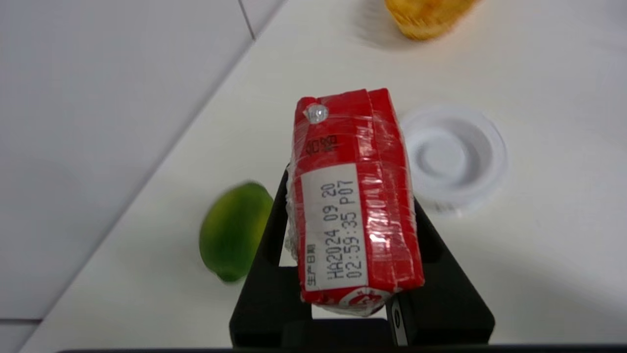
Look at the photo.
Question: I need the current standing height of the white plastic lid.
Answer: 0.7 inches

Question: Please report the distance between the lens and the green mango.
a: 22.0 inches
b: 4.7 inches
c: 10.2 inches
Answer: c: 10.2 inches

